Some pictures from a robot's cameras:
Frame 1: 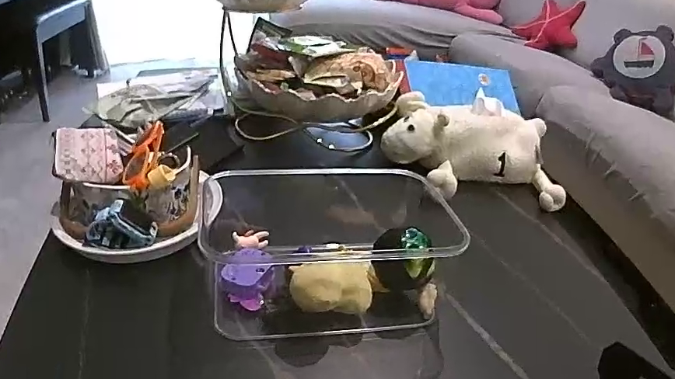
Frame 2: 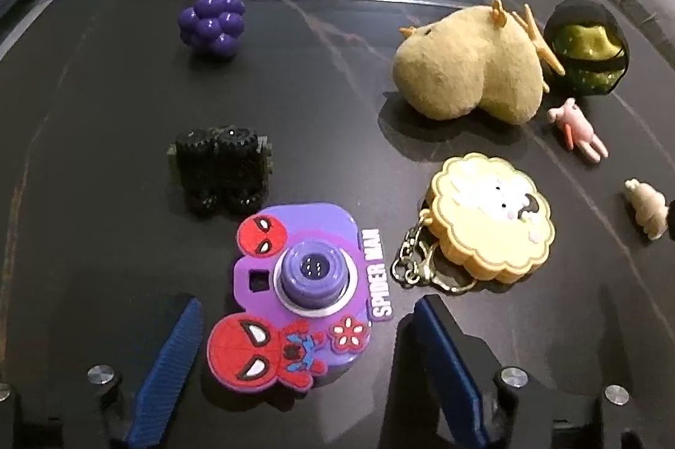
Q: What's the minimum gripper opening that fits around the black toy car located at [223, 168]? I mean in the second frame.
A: 3.5 centimeters
